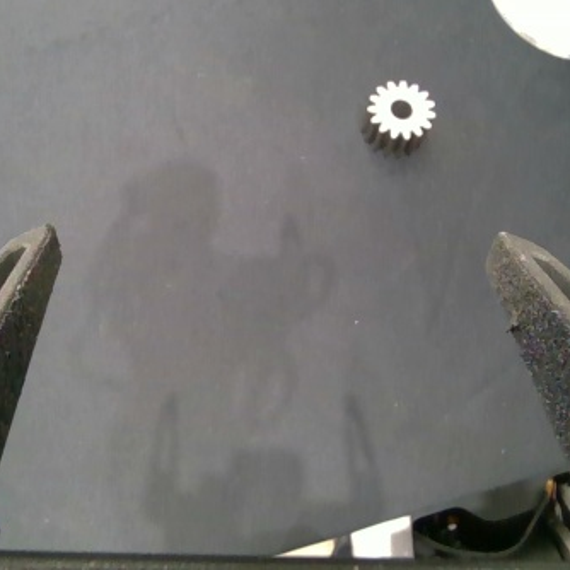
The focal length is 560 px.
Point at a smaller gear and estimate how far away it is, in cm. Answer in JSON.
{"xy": [401, 115], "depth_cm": 36.8}
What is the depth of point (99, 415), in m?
0.34
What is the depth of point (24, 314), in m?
0.10
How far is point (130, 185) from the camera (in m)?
0.38
